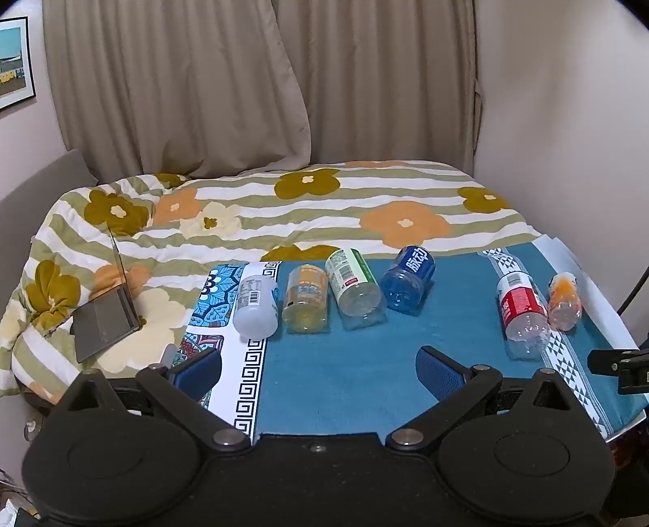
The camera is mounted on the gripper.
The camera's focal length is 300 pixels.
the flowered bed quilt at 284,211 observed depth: 106.0 centimetres
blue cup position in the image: 408,280
